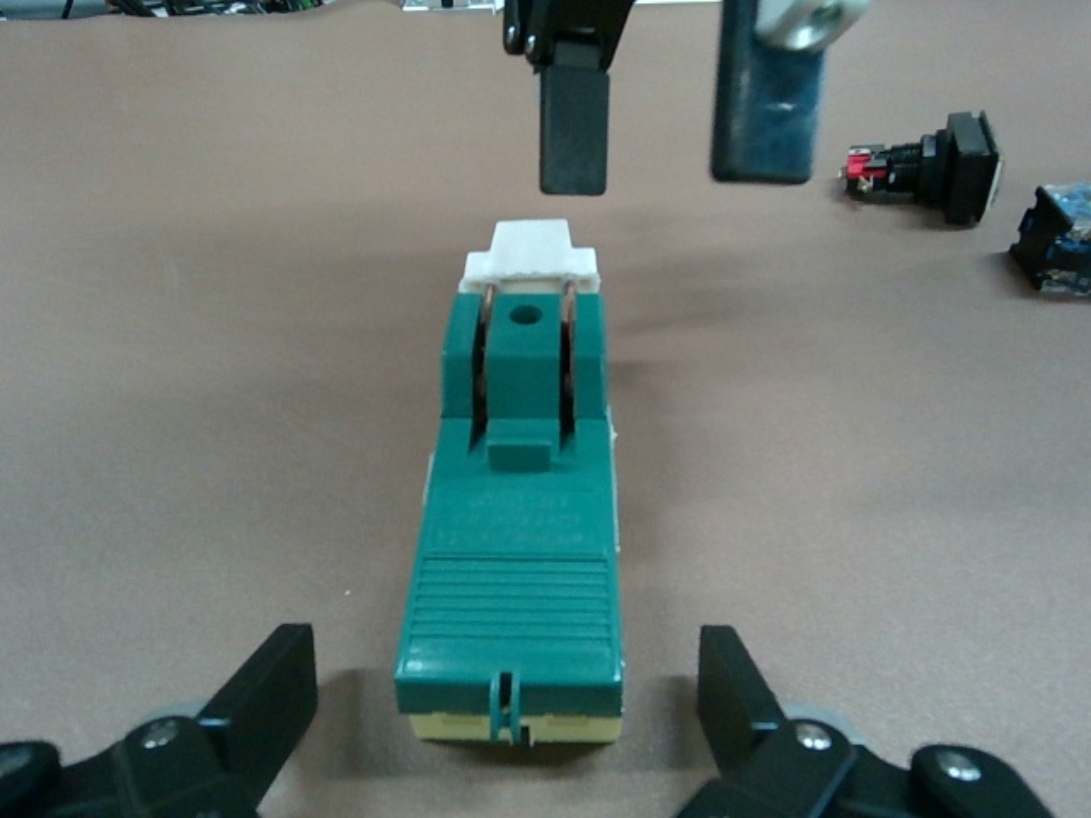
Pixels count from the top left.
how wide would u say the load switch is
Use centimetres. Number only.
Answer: 4.4
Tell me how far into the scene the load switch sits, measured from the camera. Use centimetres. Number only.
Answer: 13.9
